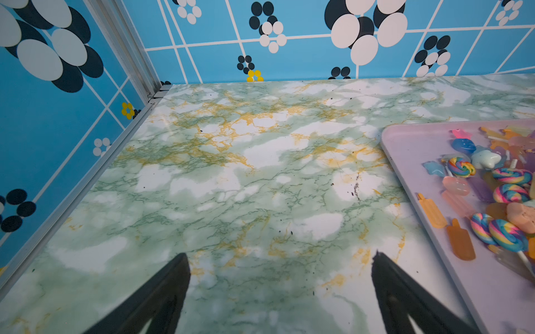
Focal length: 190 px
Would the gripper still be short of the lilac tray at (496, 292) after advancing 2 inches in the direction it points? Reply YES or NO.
NO
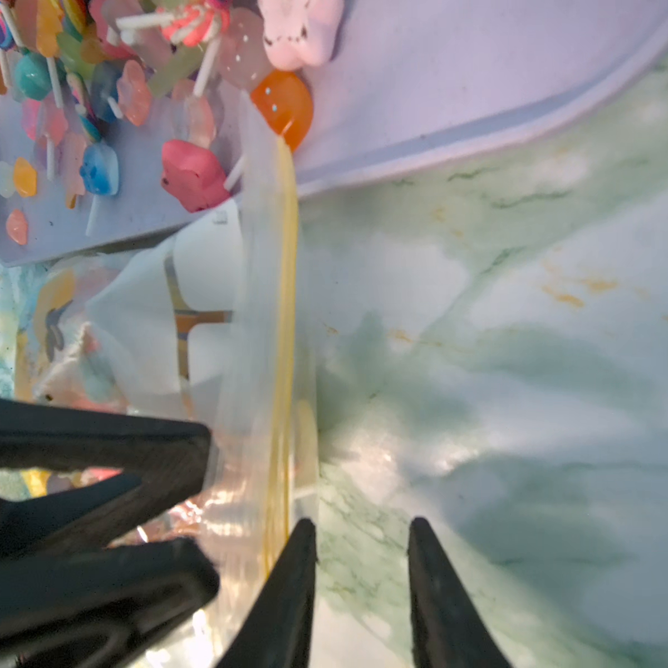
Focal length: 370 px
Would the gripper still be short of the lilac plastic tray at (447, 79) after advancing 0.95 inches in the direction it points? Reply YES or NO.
YES
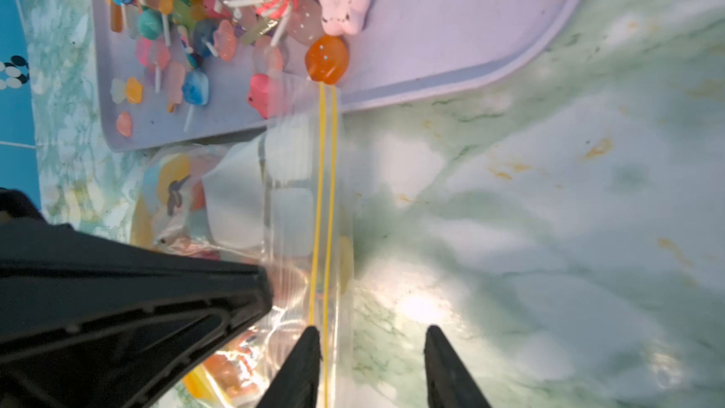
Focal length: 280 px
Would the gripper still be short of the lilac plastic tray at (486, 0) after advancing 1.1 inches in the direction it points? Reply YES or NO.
YES
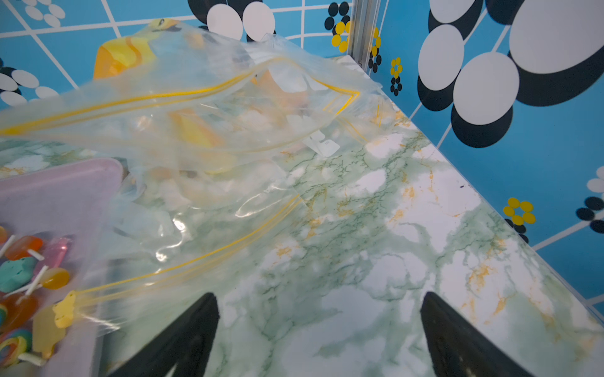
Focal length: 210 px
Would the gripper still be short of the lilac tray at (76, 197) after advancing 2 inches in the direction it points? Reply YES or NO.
YES
